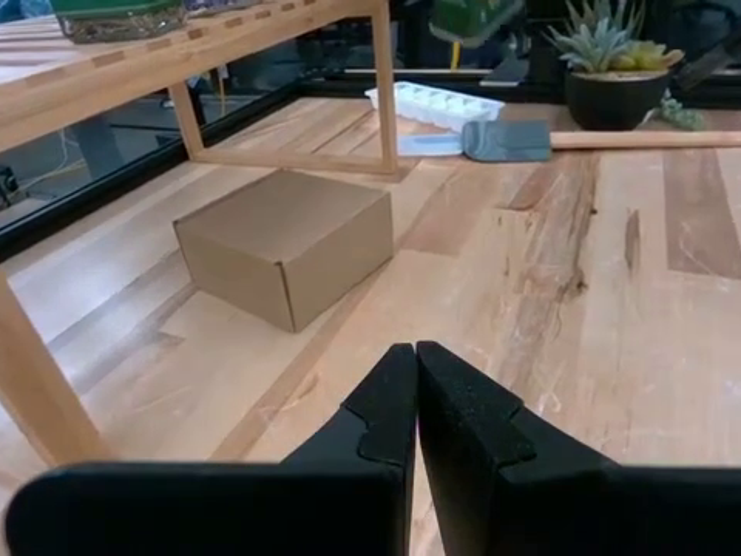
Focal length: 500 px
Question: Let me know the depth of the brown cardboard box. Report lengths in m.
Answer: About 0.307 m from the camera.

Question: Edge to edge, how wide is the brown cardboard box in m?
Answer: 0.150 m, roughly.

